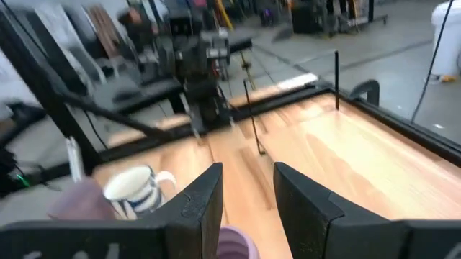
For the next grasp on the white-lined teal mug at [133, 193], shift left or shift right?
left
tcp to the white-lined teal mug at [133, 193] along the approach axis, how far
0.206 m
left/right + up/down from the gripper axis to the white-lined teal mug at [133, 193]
0.157 m to the left; 0.160 m down
